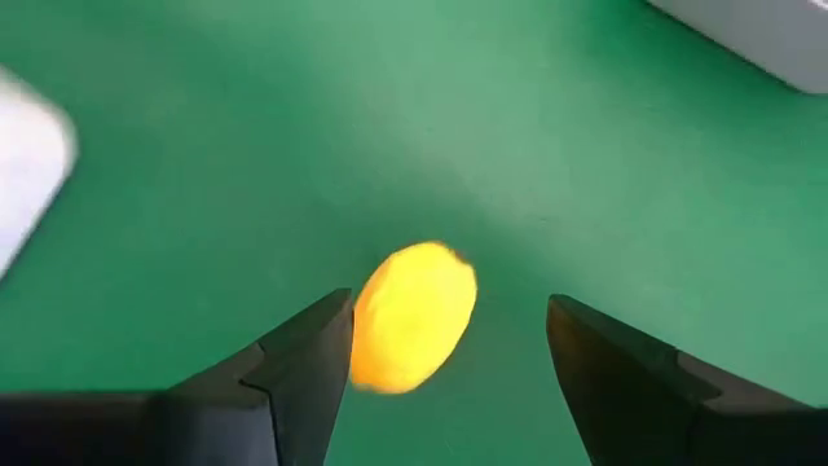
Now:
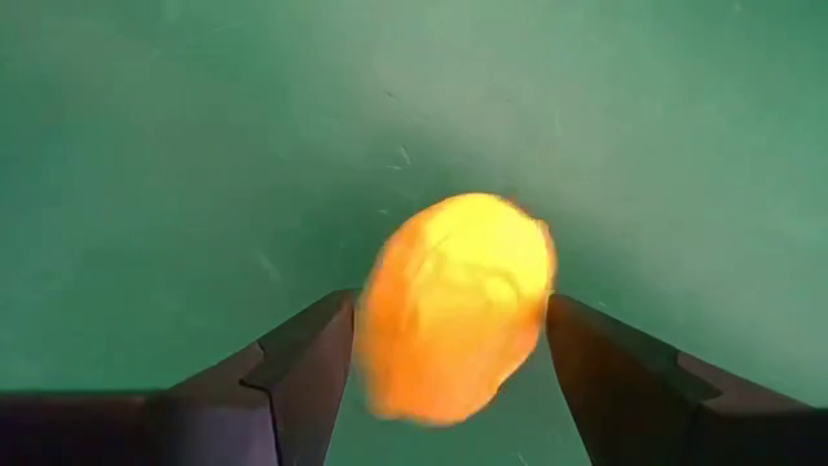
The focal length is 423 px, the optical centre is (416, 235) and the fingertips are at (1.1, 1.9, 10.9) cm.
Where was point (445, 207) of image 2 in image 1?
[408, 253]
